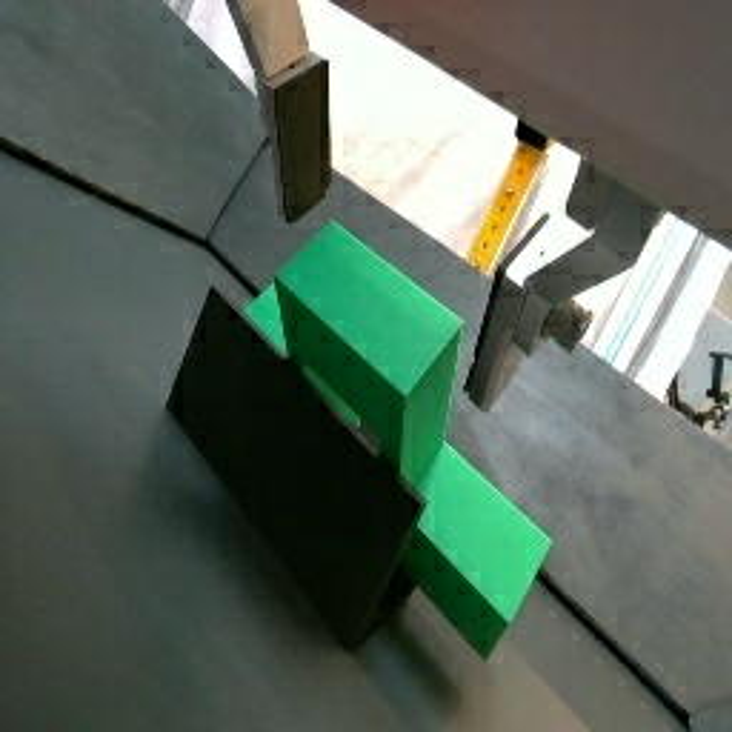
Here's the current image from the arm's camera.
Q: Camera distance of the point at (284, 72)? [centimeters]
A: The depth is 13.5 centimeters.
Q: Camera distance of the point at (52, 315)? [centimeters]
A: The depth is 20.8 centimeters.
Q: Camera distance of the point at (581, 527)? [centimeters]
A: The depth is 35.8 centimeters.
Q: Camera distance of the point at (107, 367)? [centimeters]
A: The depth is 20.3 centimeters.
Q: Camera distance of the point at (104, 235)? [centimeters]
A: The depth is 34.2 centimeters.
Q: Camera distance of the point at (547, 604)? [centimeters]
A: The depth is 31.4 centimeters.
